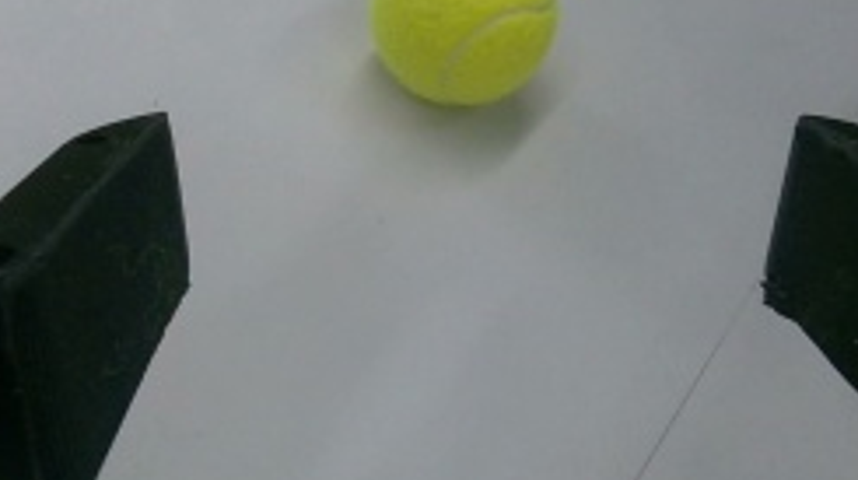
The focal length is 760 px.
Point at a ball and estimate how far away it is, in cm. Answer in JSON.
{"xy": [467, 8], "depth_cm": 24.3}
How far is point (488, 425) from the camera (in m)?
0.219
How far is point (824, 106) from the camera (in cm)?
32.8
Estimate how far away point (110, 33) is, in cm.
28.0
